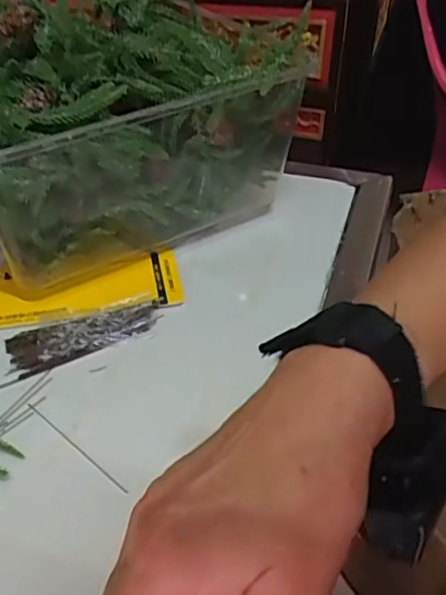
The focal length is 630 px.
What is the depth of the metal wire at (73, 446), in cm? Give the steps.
Edges: (29, 403), (127, 493)
Real size ≈ 8.5 cm
Apparent size = √((127 − 29)² + (493 − 403)²) = 133 px
Depth = focal length × real size ÷ apparent size = 630 × 8.5 ÷ 133 = 40.3 cm
